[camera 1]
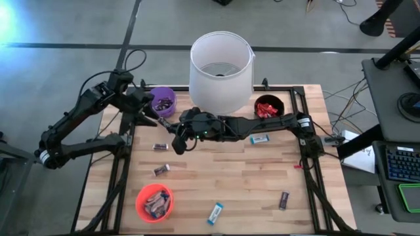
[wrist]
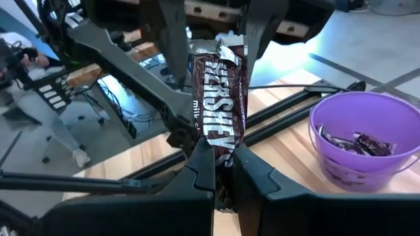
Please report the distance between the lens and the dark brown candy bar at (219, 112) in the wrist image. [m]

0.10 meters

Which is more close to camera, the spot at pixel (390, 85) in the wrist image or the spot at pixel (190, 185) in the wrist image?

the spot at pixel (190, 185) in the wrist image

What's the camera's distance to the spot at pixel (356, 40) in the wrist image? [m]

2.31 meters

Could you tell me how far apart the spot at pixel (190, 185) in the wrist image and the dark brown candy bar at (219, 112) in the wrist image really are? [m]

0.04 meters

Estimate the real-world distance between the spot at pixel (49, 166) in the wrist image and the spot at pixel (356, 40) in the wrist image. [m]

3.51 meters

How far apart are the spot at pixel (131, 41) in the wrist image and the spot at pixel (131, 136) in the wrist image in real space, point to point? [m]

0.69 meters

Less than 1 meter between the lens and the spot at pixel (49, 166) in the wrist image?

nope

